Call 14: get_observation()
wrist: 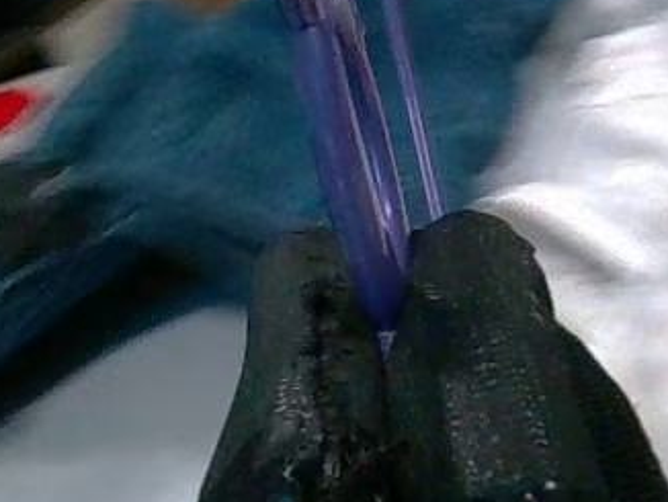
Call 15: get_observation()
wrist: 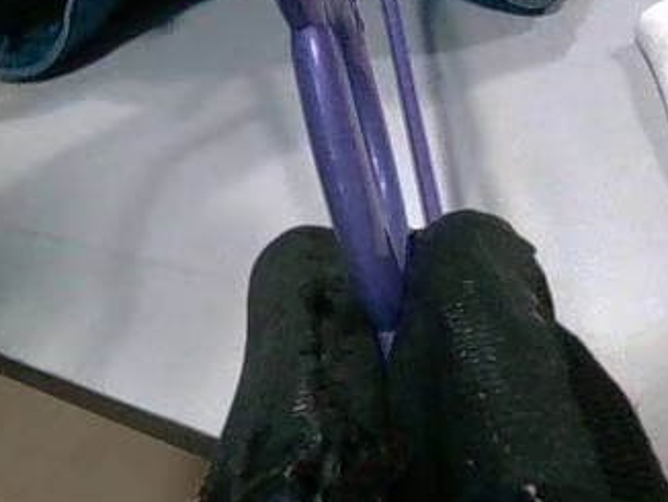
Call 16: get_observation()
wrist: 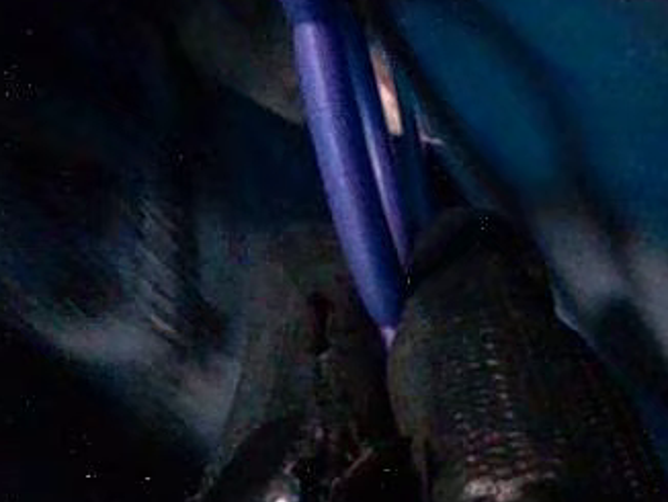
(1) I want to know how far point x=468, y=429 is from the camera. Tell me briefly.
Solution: Roughly 2.5 inches.
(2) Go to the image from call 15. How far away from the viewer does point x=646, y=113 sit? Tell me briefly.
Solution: Looks like 9.3 inches.
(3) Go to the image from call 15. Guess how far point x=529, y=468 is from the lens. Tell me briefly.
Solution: It's roughly 2.3 inches from the lens.
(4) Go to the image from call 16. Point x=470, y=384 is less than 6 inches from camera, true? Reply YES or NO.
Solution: YES
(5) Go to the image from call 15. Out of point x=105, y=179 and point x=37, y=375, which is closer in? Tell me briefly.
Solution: Point x=37, y=375 is the nearer one.
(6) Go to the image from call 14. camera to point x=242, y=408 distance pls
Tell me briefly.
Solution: About 2.6 inches from the camera.
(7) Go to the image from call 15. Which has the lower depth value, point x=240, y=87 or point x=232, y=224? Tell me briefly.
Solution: point x=232, y=224
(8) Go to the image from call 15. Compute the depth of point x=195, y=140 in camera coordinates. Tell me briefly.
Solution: About 11.3 inches.
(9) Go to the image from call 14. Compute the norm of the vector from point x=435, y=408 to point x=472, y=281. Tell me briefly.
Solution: It's about 0.6 inches.
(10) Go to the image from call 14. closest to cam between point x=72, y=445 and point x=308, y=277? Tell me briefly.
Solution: Looks like point x=308, y=277.
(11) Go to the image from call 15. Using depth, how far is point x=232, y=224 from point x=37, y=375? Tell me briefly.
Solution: 2.7 inches or so.
